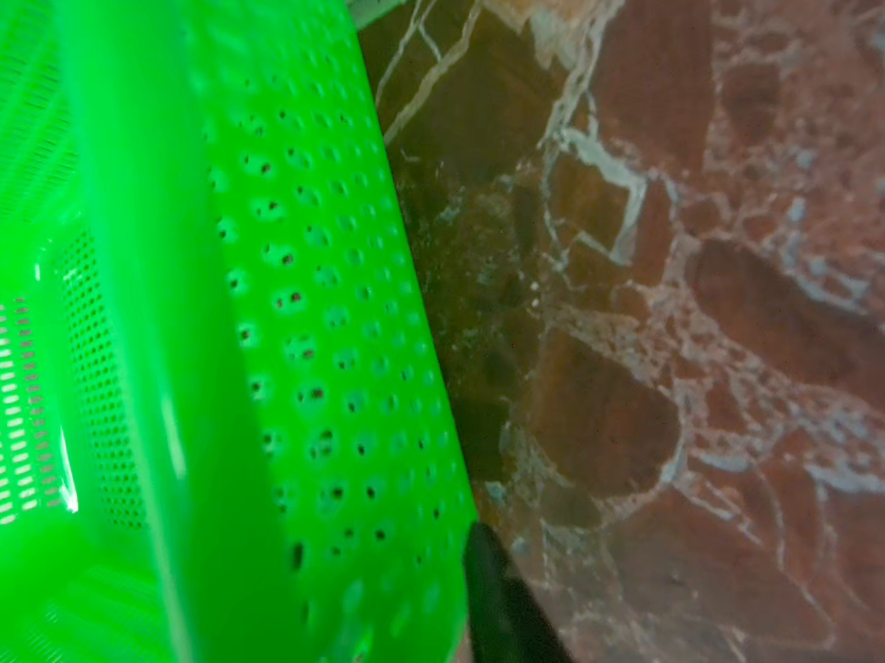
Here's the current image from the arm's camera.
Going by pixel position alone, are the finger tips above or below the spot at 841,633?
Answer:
above
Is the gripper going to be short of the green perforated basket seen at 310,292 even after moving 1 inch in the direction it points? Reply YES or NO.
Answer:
NO
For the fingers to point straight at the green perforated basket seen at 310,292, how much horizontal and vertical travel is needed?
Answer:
0.5 inches to the left; 1.8 inches up
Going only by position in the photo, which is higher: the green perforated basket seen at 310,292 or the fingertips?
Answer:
the green perforated basket seen at 310,292
